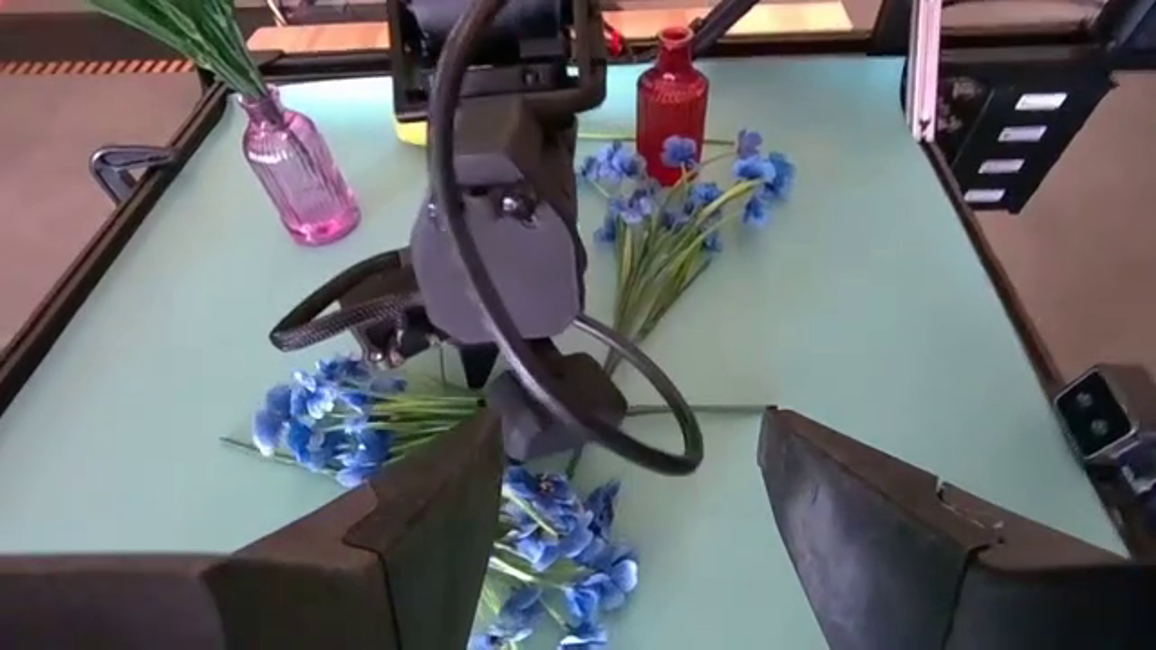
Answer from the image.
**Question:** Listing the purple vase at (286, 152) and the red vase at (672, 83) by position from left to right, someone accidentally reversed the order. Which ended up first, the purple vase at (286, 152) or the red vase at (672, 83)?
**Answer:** The red vase.

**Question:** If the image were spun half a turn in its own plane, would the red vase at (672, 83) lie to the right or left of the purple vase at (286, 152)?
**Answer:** Left.

